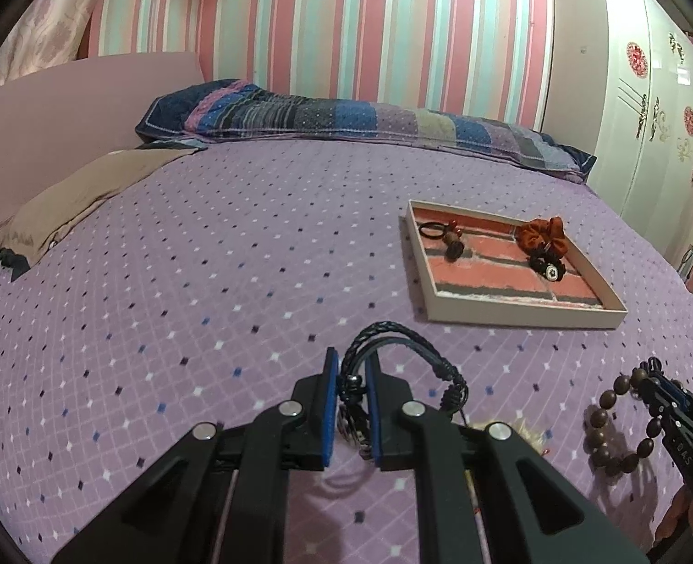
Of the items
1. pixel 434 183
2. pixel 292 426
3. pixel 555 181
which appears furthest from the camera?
pixel 555 181

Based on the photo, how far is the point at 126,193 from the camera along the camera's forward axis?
546mm

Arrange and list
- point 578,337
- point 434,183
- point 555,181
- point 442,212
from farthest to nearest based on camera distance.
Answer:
point 555,181
point 434,183
point 442,212
point 578,337

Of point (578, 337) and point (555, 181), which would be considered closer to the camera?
point (578, 337)

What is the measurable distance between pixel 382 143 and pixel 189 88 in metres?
1.099

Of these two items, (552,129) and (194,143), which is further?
(552,129)

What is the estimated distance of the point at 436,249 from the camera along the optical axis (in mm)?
387

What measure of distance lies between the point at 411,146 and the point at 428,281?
87.7 cm

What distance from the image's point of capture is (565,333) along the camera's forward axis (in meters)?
0.261

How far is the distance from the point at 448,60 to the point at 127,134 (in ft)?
5.733

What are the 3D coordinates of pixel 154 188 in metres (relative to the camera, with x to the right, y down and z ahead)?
(-0.475, -0.229, 0.553)

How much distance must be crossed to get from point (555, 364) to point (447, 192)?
0.461 m

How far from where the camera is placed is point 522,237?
423 millimetres

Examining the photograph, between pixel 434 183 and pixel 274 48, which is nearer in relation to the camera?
pixel 434 183

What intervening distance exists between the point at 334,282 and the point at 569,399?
28.4 centimetres

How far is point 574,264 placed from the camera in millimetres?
394

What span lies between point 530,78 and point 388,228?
1807 mm

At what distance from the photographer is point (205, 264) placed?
12.91 inches

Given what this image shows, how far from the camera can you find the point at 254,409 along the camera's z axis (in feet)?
0.617

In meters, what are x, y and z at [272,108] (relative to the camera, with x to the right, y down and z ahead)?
(-0.313, -0.730, 1.003)

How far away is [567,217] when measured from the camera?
586mm

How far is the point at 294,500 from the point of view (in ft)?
0.450

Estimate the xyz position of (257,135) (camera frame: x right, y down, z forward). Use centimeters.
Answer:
(-35.6, -58.3, 97.7)
